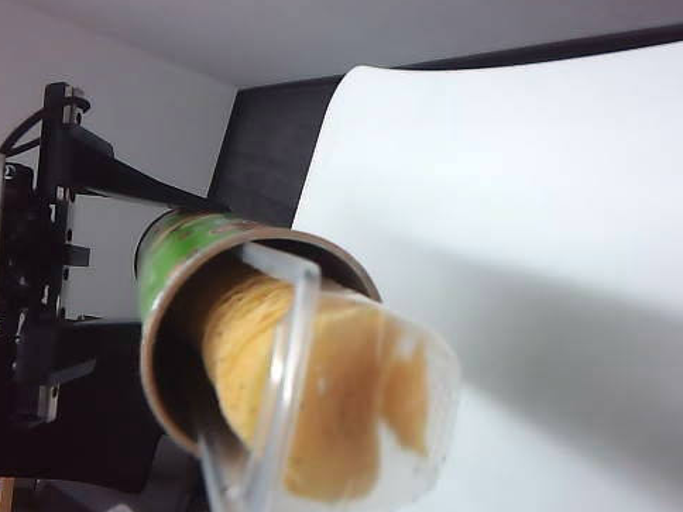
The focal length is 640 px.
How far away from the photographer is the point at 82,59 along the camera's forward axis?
280.6cm

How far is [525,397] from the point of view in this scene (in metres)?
0.32

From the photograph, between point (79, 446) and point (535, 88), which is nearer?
point (535, 88)

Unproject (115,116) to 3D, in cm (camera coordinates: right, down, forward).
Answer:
(-101.7, -62.7, 293.1)

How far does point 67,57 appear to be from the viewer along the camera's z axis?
109.26 inches

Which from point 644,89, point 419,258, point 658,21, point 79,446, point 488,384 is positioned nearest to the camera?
point 644,89

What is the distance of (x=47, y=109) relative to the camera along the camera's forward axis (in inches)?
13.02

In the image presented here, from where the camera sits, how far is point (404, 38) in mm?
1569

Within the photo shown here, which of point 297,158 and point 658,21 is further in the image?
point 297,158

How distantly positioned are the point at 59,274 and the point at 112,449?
2.05m

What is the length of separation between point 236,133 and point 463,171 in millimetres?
2894

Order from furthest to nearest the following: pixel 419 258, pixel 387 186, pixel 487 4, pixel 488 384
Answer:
pixel 487 4
pixel 387 186
pixel 419 258
pixel 488 384

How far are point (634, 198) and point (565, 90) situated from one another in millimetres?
89

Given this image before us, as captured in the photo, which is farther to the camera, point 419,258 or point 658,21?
point 658,21

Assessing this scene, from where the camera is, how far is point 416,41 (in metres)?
1.55

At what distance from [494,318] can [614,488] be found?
11.5cm

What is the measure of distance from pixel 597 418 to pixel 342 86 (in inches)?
17.83

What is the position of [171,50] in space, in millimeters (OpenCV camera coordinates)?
(-672, -814, 2585)

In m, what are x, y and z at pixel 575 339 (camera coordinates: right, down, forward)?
(0.112, 0.040, 0.305)

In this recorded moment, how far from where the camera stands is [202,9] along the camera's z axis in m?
1.89

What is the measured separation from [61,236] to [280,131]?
7.789 feet

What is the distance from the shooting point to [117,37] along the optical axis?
266.6cm

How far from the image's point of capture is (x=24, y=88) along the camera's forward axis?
272.5 centimetres
